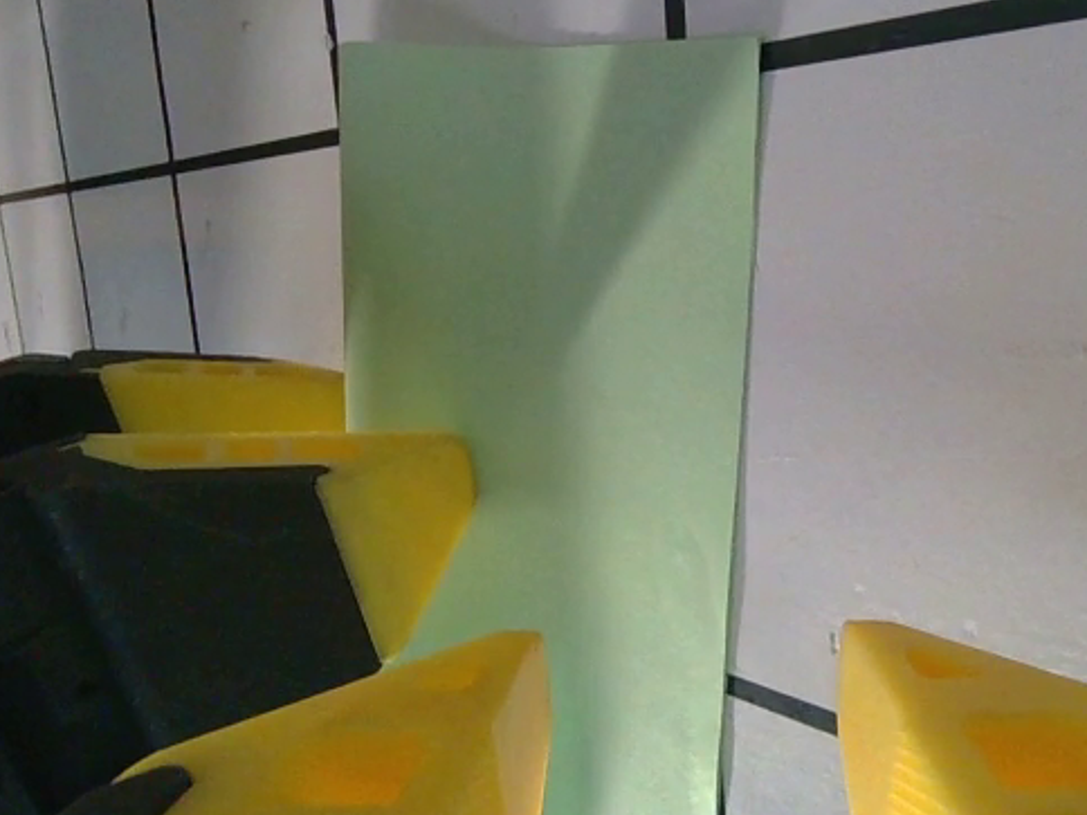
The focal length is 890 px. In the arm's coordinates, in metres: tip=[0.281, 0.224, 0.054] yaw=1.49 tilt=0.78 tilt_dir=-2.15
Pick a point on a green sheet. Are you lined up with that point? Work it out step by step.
Green sheet: pixel (551, 200)
Going straight down, the gripper lands at: (888, 557)
Error right in the image ≈ -0.064 m
Error up in the image ≈ 0.053 m
Image right, in the arm's axes = (cos(yaw), sin(yaw)) = (cos(1.49), sin(1.49)) = (0.081, 0.997)
Image up, in the arm's axes = (-sin(yaw), cos(yaw)) = (-0.997, 0.081)
Move = error right * image right + error up * image up = -0.064 * (0.081, 0.997) + 0.053 * (-0.997, 0.081) = (-0.058, -0.060) m
New position = tip + move = (0.281, 0.224) + (-0.058, -0.060) = (0.223, 0.164) m
Length of the move = sqrt((-0.058)^2 + (-0.060)^2) = 0.083 m
Lined up (within 0.02 m)? 0.083 >= 0.02, so no
